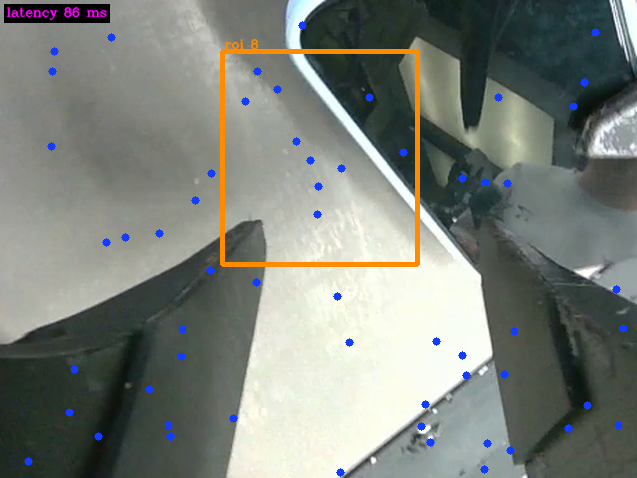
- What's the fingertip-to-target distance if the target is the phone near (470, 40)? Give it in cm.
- 5.9 cm
